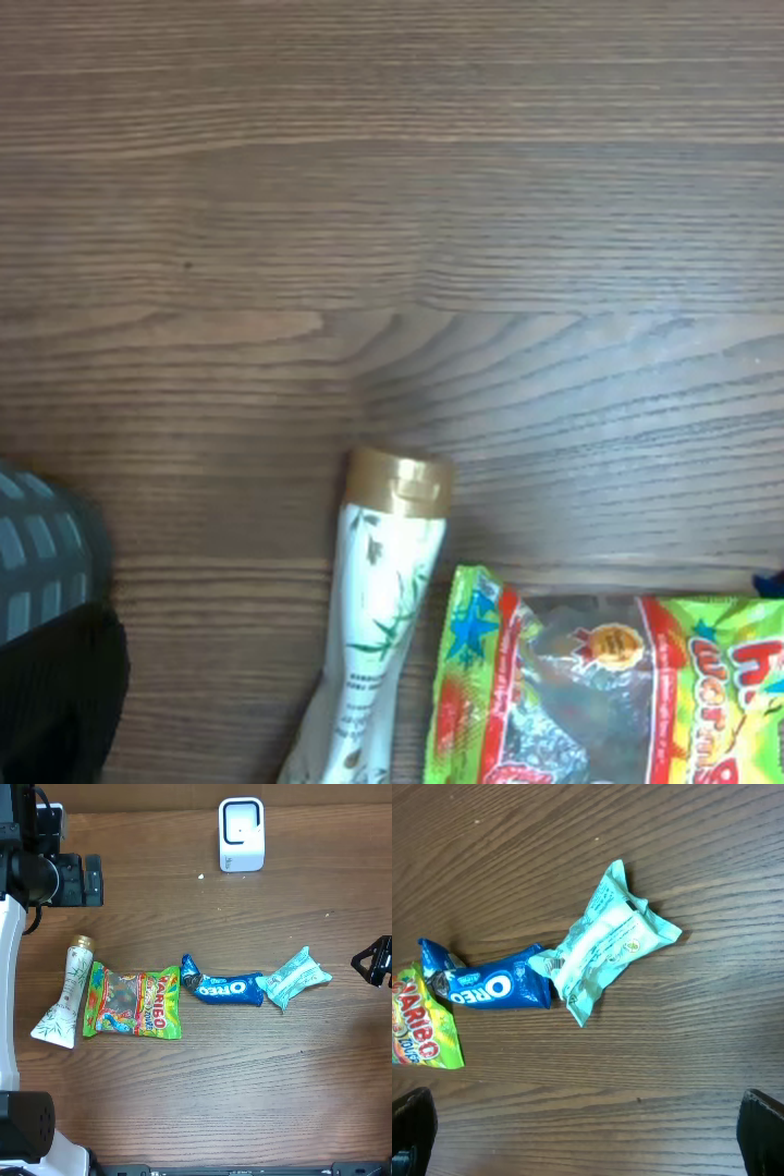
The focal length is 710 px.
After going 28 cm forward, am I still short of the tube at (371, 631)? Return a boolean.
false

Is the tube at (371, 631) sitting left or right of the fingertips?
left

